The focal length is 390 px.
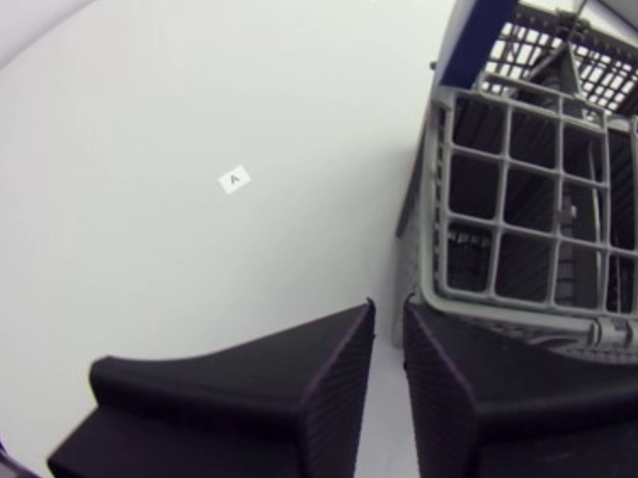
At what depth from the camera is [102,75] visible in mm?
465

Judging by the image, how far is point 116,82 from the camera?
45.5 cm

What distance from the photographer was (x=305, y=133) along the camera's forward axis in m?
0.39

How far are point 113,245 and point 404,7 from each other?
18.60 inches

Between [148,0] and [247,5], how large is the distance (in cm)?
22.0

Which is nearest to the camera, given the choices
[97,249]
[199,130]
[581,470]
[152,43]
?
[581,470]

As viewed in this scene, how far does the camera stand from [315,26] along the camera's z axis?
0.45 metres

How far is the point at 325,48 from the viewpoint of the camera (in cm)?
43.3

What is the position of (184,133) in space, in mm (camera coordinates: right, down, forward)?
(-154, -114, 404)

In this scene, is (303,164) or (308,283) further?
(303,164)

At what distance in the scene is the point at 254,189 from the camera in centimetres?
36.9

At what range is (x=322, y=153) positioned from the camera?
0.38 m

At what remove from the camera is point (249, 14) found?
477 millimetres

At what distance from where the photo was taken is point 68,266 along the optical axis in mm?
360

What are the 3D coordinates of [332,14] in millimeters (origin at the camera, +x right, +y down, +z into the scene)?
(8, -302, 459)

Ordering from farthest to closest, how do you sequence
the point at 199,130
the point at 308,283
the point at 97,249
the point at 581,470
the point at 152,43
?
the point at 152,43 > the point at 199,130 > the point at 97,249 > the point at 308,283 > the point at 581,470

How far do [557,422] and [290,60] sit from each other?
46.5 cm

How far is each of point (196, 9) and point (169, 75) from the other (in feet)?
0.50

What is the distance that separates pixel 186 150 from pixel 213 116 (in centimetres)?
5.0

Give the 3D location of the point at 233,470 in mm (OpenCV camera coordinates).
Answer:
(-11, 27, 38)

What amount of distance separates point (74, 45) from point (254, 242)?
0.54 metres
